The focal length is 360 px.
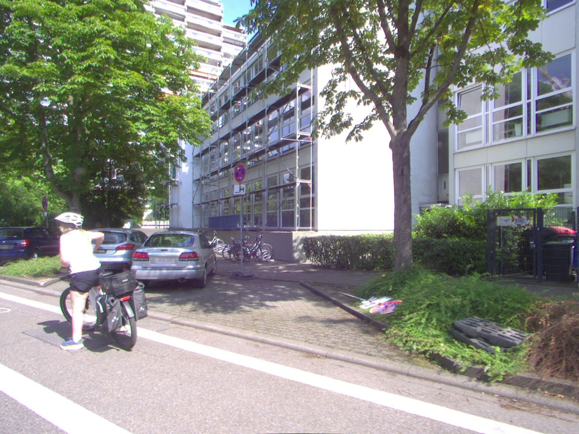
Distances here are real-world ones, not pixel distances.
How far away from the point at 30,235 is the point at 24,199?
2009 cm

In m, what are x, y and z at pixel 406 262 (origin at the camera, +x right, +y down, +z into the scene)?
(2.32, 0.86, 6.95)

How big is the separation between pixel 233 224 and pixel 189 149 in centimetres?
1362

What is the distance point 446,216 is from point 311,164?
21.1 feet

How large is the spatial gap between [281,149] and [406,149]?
12.3m

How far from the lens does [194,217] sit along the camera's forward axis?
31290mm

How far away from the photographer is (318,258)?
12.8 meters

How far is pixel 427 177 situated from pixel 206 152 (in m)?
17.7

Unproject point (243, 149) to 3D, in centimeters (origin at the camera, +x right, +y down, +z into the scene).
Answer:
(-298, -421, 2322)

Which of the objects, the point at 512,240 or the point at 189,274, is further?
the point at 512,240

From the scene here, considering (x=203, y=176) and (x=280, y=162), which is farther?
(x=203, y=176)

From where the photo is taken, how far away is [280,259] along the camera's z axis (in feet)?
51.8

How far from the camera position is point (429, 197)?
19.1 m

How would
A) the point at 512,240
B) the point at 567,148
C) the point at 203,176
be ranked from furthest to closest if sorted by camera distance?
the point at 203,176 > the point at 567,148 > the point at 512,240

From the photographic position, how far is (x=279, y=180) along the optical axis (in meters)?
18.5

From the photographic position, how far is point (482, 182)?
18.6 metres

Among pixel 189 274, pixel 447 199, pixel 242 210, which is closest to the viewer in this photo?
pixel 189 274

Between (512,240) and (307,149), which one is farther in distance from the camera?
(307,149)

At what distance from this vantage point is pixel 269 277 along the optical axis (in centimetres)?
1106

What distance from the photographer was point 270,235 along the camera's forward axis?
55.9 ft

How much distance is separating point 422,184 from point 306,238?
766 centimetres

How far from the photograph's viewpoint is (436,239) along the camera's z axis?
11737 millimetres

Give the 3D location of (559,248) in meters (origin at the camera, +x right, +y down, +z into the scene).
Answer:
(7.04, 0.78, 9.05)
